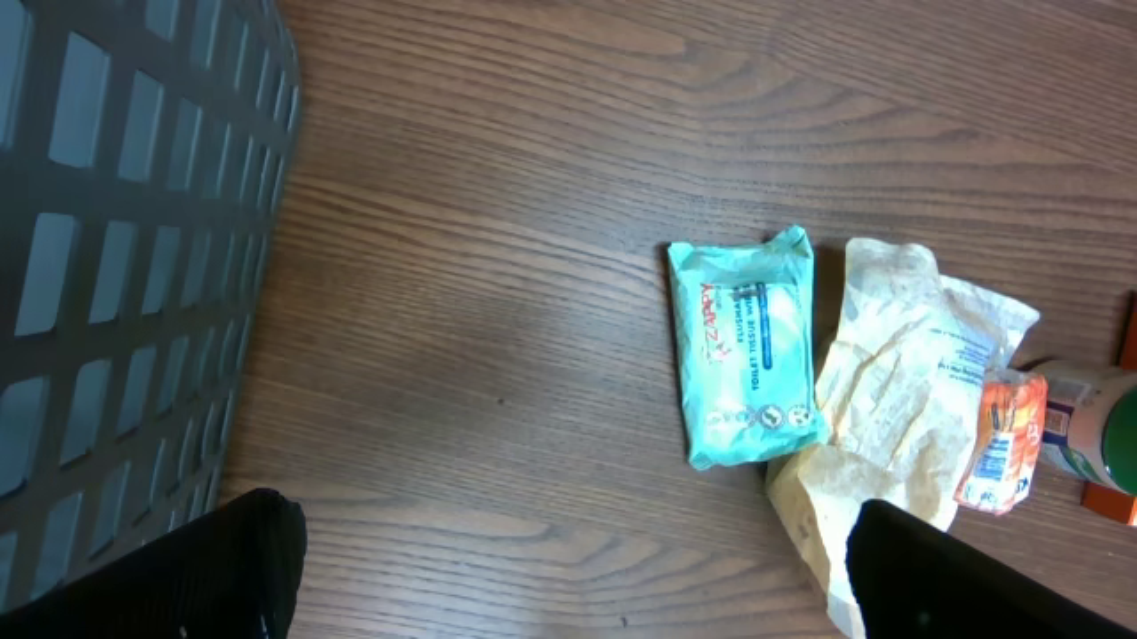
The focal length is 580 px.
**Question:** Turn the image a quarter turn anticlockwise: which of the orange packet at 992,489 or the teal packet at 739,284 is then nearer the left-hand edge? Format: JSON
**Answer:** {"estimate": "the teal packet"}

**Question:** Coming at the orange packet at 992,489 from the same side as the teal packet at 739,284: is that the right or left in the camera image? Format: JSON
**Answer:** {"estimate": "left"}

**Question:** Suppose two grippers wait at opposite side edges of the image. Which one, right or left, has the shorter reach to the orange packet at 992,489? Format: JSON
**Answer:** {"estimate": "right"}

**Question:** Sorting by position in the frame with the lowest in the image listed first, which of the orange packet at 992,489 or the teal packet at 739,284 comes first? Format: JSON
**Answer:** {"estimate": "the orange packet"}

